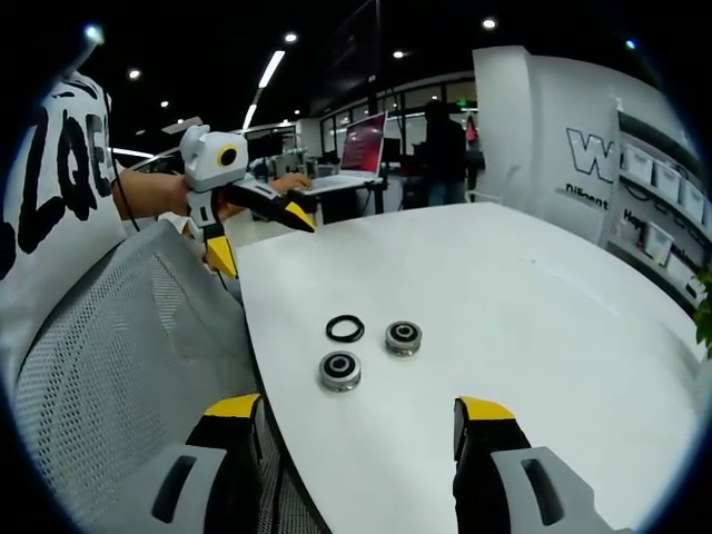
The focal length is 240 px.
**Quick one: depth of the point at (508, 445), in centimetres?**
7.6 cm

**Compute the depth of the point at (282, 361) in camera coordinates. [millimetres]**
248 mm

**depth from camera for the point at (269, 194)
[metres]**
0.266 m

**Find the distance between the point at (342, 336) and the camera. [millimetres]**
276 mm

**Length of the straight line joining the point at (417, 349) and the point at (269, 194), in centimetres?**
25.9 cm

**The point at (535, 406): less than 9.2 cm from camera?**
No

